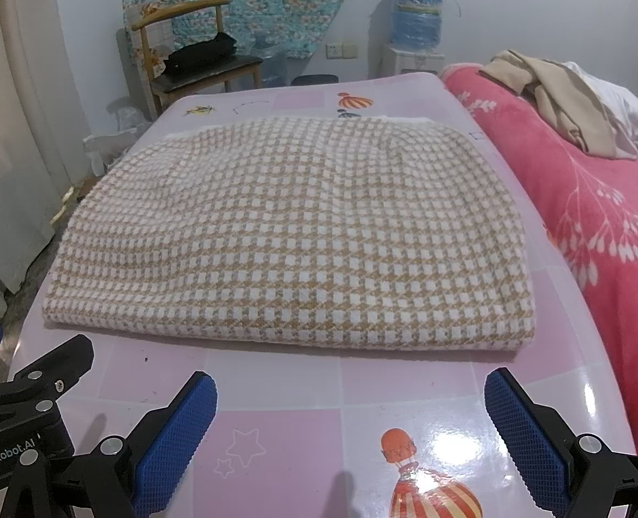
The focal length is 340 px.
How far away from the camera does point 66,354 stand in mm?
120

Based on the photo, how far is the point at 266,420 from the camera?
0.200 m

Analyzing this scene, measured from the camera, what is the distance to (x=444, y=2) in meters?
1.245

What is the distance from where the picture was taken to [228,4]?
1330 mm

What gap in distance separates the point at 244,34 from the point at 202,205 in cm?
163.8

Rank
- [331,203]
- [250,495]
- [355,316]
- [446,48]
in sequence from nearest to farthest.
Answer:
[250,495], [355,316], [331,203], [446,48]

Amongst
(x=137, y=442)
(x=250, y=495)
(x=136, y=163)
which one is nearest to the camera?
(x=137, y=442)

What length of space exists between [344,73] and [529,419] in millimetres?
1923

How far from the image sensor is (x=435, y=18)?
124.7 cm

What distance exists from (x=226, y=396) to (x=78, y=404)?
0.139m

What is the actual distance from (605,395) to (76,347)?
35.2 cm

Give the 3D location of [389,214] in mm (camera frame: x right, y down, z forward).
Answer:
(56, -37, 269)

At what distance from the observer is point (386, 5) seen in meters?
1.365

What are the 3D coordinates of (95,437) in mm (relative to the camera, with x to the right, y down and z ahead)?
(-175, 129, 188)

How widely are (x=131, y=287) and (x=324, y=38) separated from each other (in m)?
1.733

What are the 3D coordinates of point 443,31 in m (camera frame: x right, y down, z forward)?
(0.599, -1.194, 1.366)

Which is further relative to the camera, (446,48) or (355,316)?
(446,48)

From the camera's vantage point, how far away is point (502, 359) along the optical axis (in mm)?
215

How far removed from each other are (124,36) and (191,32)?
0.394 meters

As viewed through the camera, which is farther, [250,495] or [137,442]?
[250,495]

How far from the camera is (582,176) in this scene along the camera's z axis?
12.98 inches

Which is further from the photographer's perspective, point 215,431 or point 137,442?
point 215,431

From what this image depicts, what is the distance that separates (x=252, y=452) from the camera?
0.606 feet
